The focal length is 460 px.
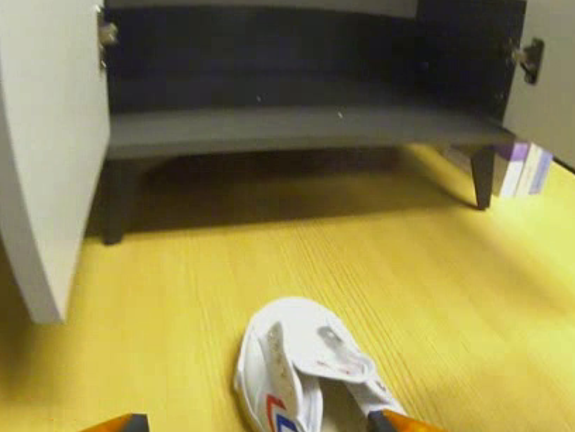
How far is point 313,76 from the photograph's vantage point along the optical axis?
2.054ft

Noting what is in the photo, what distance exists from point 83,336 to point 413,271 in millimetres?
319

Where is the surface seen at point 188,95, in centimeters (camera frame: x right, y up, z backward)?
(-11.7, 16.4, -51.0)

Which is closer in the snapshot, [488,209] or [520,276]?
[520,276]

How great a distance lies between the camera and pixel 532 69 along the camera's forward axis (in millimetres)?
438

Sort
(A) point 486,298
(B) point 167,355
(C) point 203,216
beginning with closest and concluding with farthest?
(B) point 167,355 < (A) point 486,298 < (C) point 203,216

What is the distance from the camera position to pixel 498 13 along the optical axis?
0.472 meters

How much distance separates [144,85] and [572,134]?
1.689 ft

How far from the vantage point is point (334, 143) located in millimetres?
428

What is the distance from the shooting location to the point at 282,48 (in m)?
0.632

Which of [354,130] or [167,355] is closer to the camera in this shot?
[167,355]

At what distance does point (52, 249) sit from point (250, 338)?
18.4 centimetres

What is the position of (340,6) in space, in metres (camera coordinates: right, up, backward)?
(0.086, 0.361, -0.616)

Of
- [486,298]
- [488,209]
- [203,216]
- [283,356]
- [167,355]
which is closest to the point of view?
[283,356]

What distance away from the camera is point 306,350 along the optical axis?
0.287 meters

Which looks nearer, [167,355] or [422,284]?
[167,355]

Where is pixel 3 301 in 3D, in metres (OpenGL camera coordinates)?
(-0.258, -0.090, -0.346)

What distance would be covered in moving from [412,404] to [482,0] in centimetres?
54.2

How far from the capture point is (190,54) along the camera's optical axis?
1.981ft

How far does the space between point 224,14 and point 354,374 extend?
21.97 inches

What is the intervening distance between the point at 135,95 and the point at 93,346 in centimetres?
33.7

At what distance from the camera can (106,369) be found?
0.997 ft

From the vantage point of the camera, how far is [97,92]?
0.312 meters
